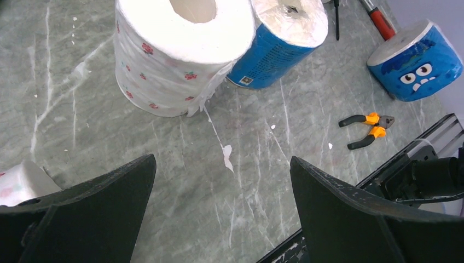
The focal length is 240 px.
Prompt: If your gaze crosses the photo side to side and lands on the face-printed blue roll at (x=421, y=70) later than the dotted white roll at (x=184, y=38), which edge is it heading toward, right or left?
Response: right

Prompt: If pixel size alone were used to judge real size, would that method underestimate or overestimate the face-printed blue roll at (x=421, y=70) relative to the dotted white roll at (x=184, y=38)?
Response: underestimate

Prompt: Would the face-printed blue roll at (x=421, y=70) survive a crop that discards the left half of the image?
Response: yes

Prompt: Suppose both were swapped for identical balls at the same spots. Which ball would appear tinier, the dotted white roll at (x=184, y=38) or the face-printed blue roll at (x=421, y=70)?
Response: the face-printed blue roll

